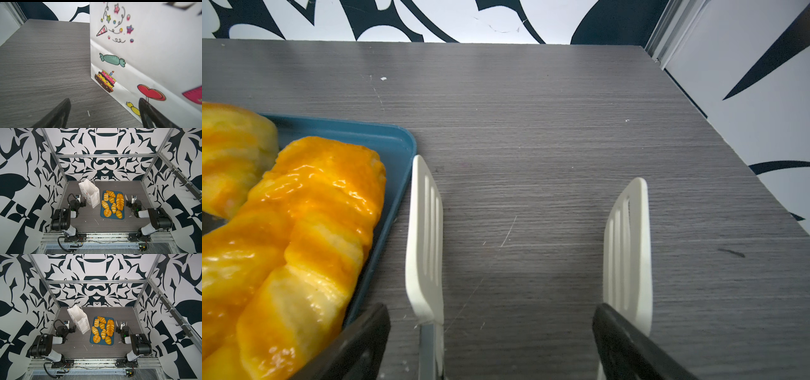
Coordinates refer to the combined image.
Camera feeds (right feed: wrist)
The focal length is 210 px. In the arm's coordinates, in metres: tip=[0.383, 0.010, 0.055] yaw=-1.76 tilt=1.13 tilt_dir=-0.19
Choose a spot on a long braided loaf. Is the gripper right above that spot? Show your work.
Long braided loaf: pixel (300, 230)
Where the gripper would land: (490, 329)
Error right in the image ≈ -0.105 m
Error up in the image ≈ 0.040 m
Image right, in the arm's axes = (cos(yaw), sin(yaw)) = (cos(-1.76), sin(-1.76)) = (-0.188, -0.982)
Image up, in the arm's axes = (-sin(yaw), cos(yaw)) = (0.982, -0.188)
Move = error right * image right + error up * image up = -0.105 * (-0.188, -0.982) + 0.040 * (0.982, -0.188) = (0.059, 0.096) m
Goal = tip + move = (0.383, 0.010) + (0.059, 0.096) = (0.442, 0.106) m
Distance to move = sqrt(0.059^2 + 0.096^2) = 0.113 m
Lined up (within 0.02 m)? 0.113 >= 0.02, so no
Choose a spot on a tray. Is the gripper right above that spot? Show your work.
Tray: pixel (396, 145)
Where the gripper would land: (490, 329)
Error right in the image ≈ -0.091 m
Error up in the image ≈ 0.145 m
Image right, in the arm's axes = (cos(yaw), sin(yaw)) = (cos(-1.76), sin(-1.76)) = (-0.188, -0.982)
Image up, in the arm's axes = (-sin(yaw), cos(yaw)) = (0.982, -0.188)
Move = error right * image right + error up * image up = -0.091 * (-0.188, -0.982) + 0.145 * (0.982, -0.188) = (0.159, 0.062) m
Goal = tip + move = (0.383, 0.010) + (0.159, 0.062) = (0.542, 0.072) m
Distance to move = sqrt(0.159^2 + 0.062^2) = 0.171 m
Lined up (within 0.02 m)? 0.171 >= 0.02, so no
